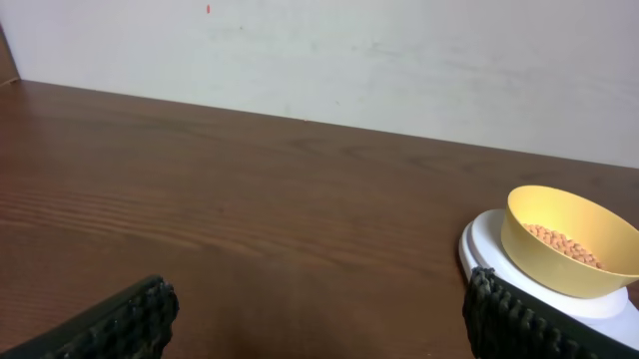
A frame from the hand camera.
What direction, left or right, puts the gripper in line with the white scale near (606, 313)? right
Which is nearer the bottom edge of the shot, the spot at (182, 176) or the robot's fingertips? the robot's fingertips
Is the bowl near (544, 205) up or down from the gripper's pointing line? down
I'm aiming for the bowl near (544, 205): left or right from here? right
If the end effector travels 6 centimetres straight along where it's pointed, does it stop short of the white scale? yes
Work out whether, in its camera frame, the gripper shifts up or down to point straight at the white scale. down
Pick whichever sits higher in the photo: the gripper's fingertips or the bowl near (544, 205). the bowl near (544, 205)
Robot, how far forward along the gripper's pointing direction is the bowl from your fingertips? 22.4 centimetres
